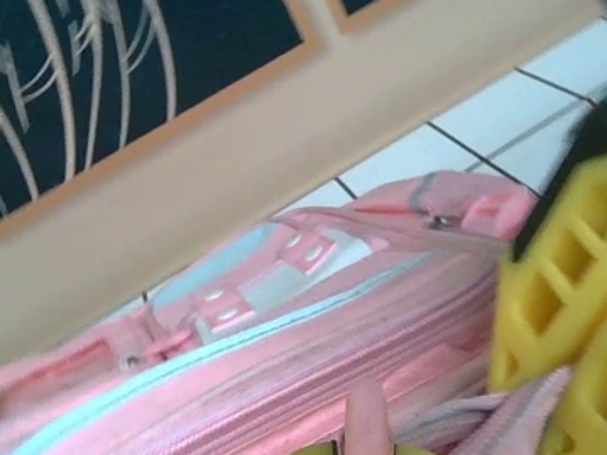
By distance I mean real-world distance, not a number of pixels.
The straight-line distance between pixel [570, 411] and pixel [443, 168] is 446 millimeters.
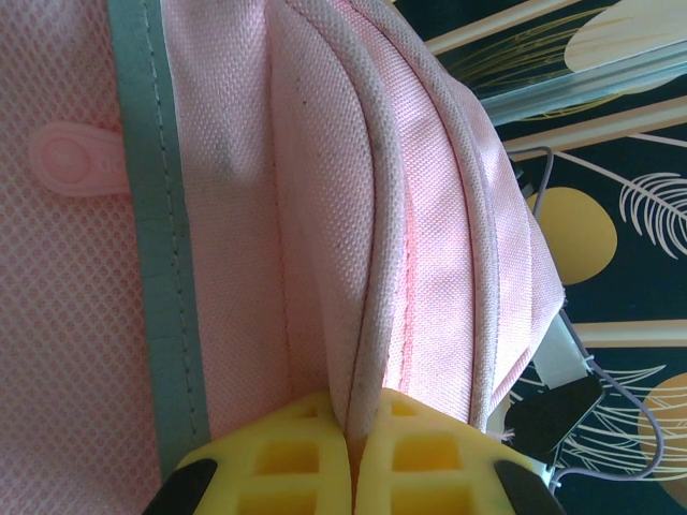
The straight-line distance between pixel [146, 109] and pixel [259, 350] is 52 millimeters.
